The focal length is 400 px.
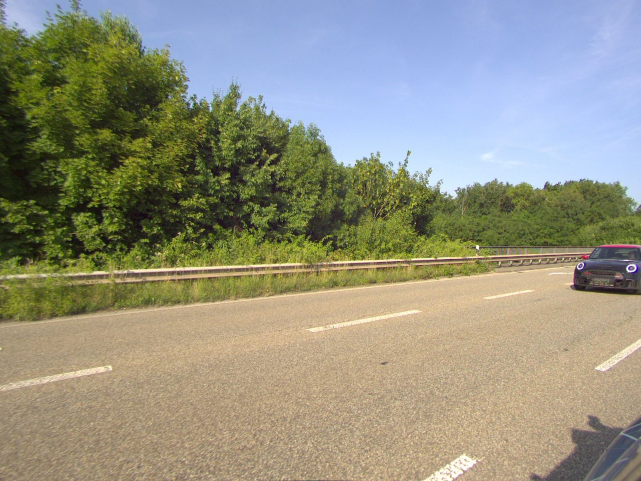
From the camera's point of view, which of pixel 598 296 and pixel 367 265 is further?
pixel 367 265

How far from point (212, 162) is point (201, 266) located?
13.1ft

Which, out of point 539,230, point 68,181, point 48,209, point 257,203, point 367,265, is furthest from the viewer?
point 539,230

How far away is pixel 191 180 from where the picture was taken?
12.6 metres

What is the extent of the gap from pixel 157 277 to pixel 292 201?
6334 millimetres

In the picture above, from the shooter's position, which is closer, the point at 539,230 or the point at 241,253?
the point at 241,253

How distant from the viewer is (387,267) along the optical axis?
1474 centimetres

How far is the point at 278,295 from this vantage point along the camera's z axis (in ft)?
33.6

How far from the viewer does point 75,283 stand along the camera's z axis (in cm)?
772

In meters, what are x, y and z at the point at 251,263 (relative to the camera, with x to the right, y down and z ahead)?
(-1.96, 0.61, 11.18)

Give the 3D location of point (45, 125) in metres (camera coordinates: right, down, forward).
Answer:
(-6.84, -2.74, 9.72)

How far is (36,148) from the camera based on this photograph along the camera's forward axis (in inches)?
393

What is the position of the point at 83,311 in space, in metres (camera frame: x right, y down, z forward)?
(-4.60, 1.32, 7.65)

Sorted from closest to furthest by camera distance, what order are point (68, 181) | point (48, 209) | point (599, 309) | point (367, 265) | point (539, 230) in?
point (599, 309), point (68, 181), point (48, 209), point (367, 265), point (539, 230)

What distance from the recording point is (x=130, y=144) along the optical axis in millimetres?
10776

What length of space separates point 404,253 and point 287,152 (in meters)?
7.24

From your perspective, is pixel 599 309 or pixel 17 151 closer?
pixel 599 309

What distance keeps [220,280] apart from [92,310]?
3.15 m

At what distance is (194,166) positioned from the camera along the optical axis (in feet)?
41.5

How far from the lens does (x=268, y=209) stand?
1380 centimetres

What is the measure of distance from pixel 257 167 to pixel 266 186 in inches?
58.9

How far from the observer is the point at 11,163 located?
34.9 feet

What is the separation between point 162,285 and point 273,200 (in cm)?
654
